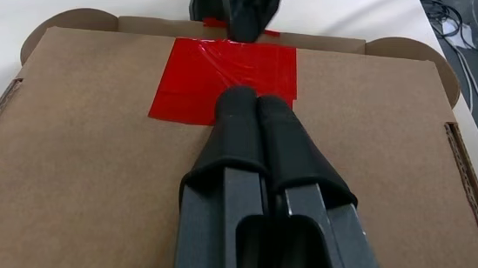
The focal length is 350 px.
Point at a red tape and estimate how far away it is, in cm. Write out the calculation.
Location: (201, 68)
Edge pixels: (161, 80), (295, 86)
Size in pixels = sqrt((295 - 161)^2 + (86 - 80)^2) = 134 px
Real size: about 4.6 cm
Distance from the camera = focal length * real size / size in pixels = 350 * 4.6 / 134 = 12.0 cm
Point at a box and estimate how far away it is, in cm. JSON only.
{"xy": [66, 178], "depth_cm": 9.4}
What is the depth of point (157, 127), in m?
0.11
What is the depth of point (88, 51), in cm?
12.8
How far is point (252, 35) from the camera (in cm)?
15.1
